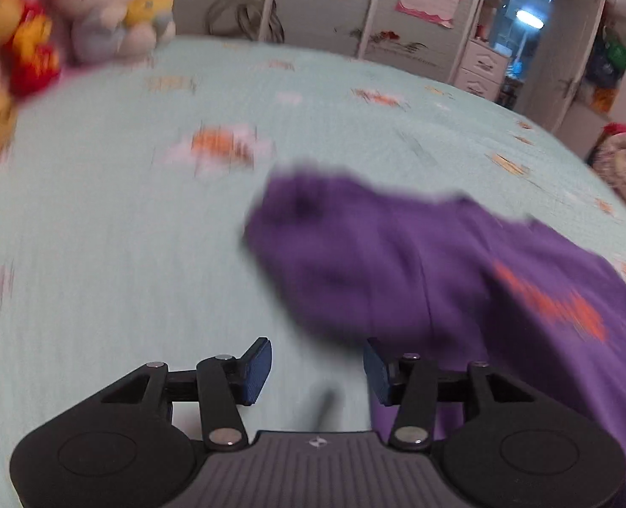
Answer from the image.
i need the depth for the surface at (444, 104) 82.6 centimetres
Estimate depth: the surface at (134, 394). 7.8 centimetres
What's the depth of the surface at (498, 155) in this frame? 58.6 centimetres
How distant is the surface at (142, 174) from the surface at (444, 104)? 87.4 centimetres
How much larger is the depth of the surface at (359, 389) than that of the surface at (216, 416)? 11.4 centimetres
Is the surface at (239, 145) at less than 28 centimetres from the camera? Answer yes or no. no
